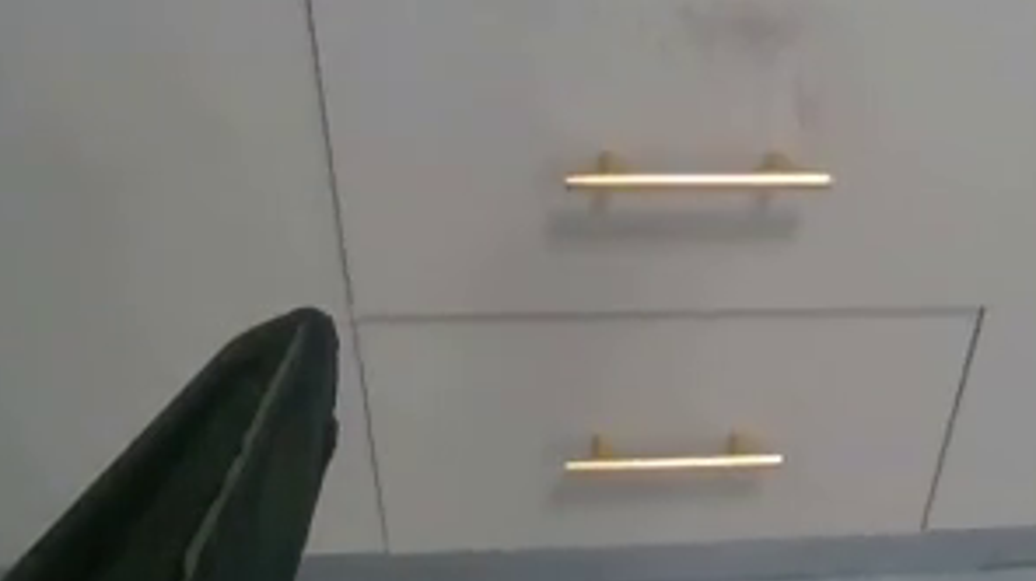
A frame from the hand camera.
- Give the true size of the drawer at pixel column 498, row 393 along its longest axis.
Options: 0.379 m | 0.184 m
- 0.379 m
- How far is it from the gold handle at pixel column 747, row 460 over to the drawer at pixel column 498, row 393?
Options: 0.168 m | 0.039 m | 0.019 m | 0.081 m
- 0.168 m
